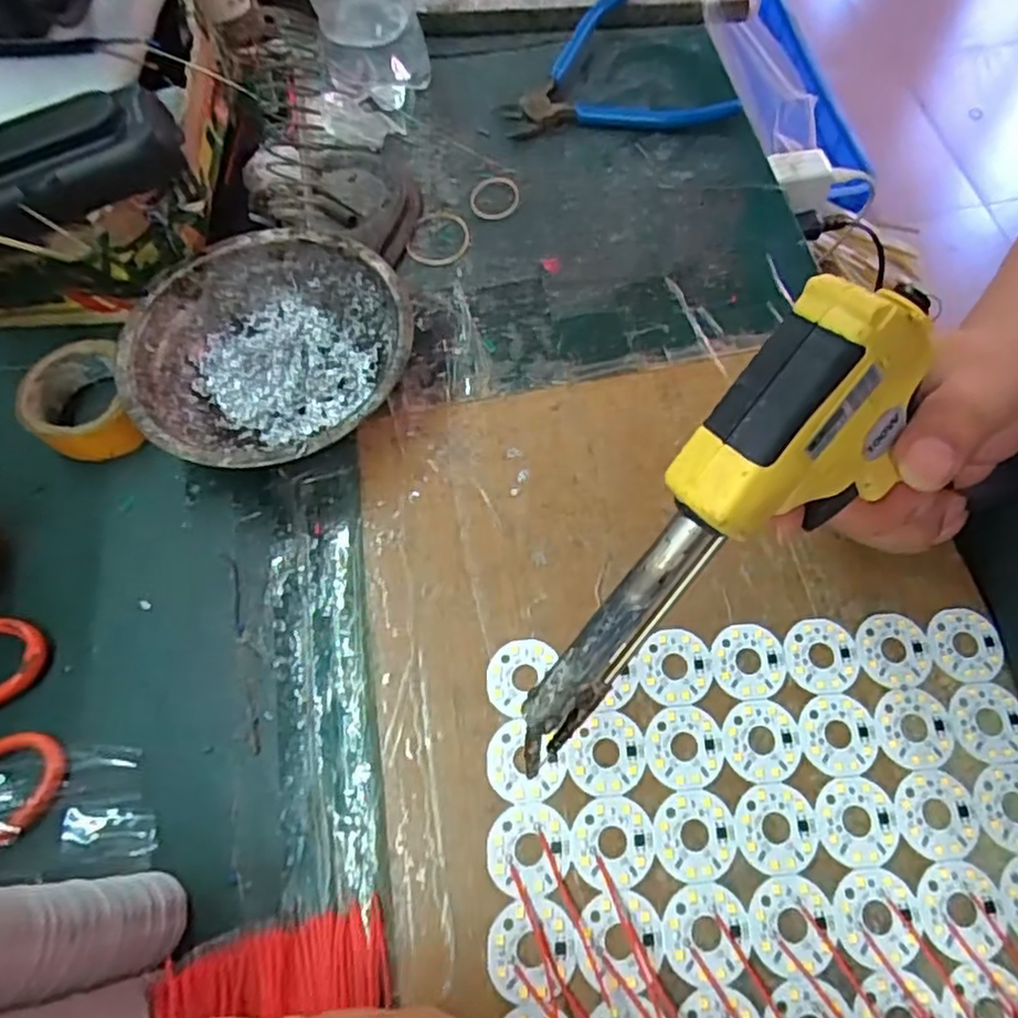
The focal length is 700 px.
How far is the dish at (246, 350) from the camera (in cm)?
33.8
